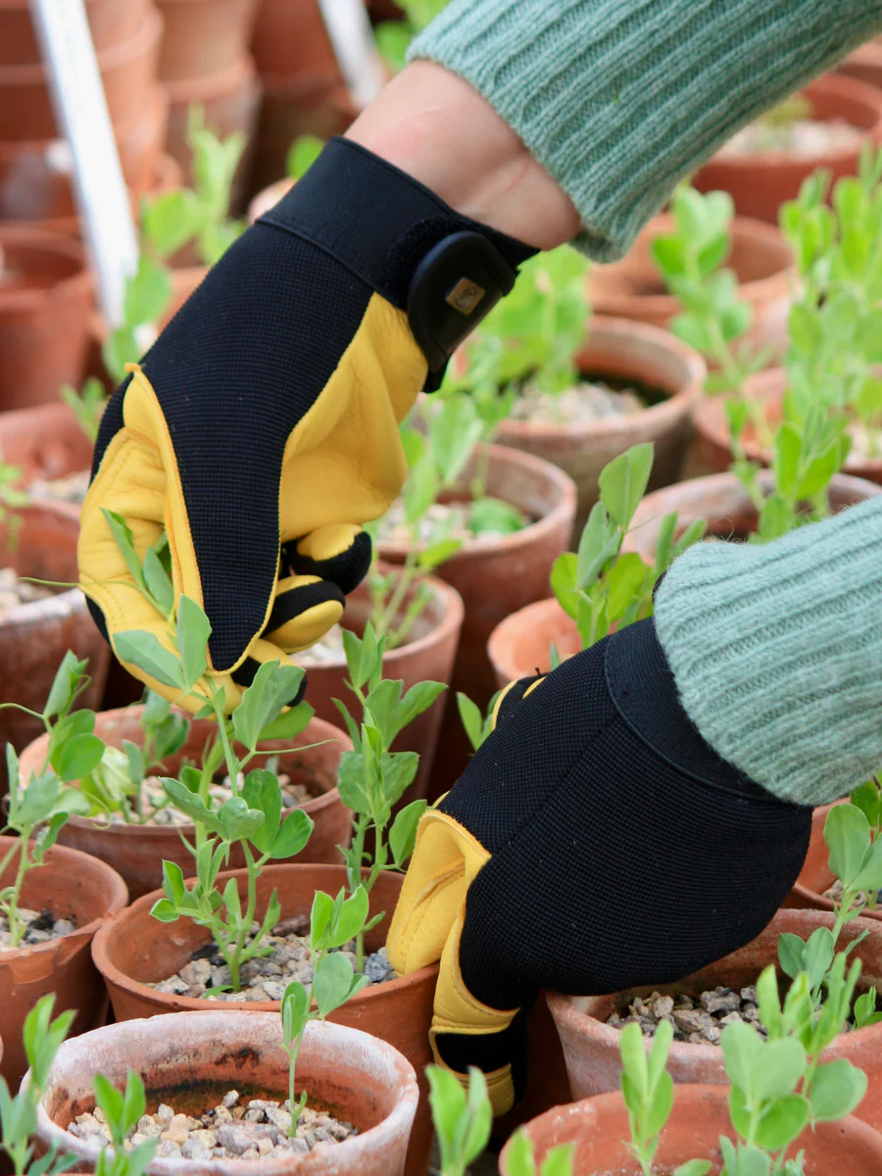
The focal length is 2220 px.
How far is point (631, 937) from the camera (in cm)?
61.8
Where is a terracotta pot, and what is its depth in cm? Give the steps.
Pixel: (165, 841)
Endpoints: (24, 777), (334, 789)
Apparent size = √((334 - 24)² + (789 - 777)²) = 310 px
Real size ≈ 10.2 cm
Distance from the camera = focal length × real size / apparent size = 2220 × 10.2 / 310 = 73.0 cm
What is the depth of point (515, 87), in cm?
69.6
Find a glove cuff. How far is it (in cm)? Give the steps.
Pixel: (401, 246)
Endpoints: (307, 172), (490, 310)
Apparent size = √((490 - 307)² + (310 - 172)²) = 229 px
Real size ≈ 7.3 cm
Distance from the camera = focal length × real size / apparent size = 2220 × 7.3 / 229 = 70.8 cm
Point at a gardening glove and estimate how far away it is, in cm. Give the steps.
Pixel: (286, 412)
Endpoints: (135, 670), (413, 181)
Apparent size = √((413 - 135)² + (670 - 181)²) = 562 px
Real size ≈ 17.8 cm
Distance from the camera = focal length × real size / apparent size = 2220 × 17.8 / 562 = 70.3 cm
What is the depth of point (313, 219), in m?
0.70
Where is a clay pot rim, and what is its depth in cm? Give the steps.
Pixel: (196, 1004)
Endpoints: (94, 954), (436, 964)
Apparent size = √((436 - 94)² + (964 - 954)²) = 342 px
Real size ≈ 9.8 cm
Distance from the camera = focal length × real size / apparent size = 2220 × 9.8 / 342 = 63.6 cm
